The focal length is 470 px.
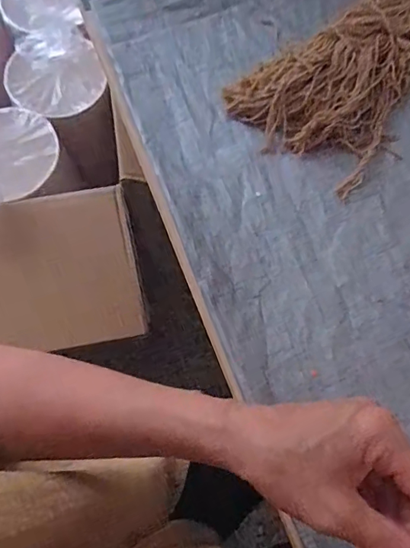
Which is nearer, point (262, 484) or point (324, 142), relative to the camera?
point (262, 484)

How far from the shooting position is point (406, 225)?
488 millimetres

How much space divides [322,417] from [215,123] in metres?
0.395

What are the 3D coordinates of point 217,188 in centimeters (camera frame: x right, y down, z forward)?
(1.5, -8.7, 51.3)

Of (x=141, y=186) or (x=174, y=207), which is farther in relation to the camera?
(x=141, y=186)

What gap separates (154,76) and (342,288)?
31.9 cm

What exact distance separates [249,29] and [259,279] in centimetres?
30.7

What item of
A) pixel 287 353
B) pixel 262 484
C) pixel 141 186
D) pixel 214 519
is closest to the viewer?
pixel 262 484

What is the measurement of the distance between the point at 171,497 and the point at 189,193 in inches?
12.23

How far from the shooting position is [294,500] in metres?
0.233

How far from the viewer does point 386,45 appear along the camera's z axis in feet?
1.737

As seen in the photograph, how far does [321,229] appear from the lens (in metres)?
0.496

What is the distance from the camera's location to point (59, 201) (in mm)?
743

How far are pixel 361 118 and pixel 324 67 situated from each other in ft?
0.209

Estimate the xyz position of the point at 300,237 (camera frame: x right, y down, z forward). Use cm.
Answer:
(10.1, -3.6, 49.1)

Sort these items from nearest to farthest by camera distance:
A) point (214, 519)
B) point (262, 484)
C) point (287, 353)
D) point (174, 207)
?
point (262, 484)
point (287, 353)
point (174, 207)
point (214, 519)

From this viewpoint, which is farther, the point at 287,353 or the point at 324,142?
the point at 324,142

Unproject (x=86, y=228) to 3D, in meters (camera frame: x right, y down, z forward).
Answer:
(-0.182, -0.066, 0.764)

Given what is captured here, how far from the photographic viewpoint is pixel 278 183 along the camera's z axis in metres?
0.515

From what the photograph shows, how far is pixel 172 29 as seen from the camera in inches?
23.09

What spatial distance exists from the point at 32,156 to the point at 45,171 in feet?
0.119

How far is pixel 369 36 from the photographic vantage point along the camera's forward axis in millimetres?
528

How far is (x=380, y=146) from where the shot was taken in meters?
0.516
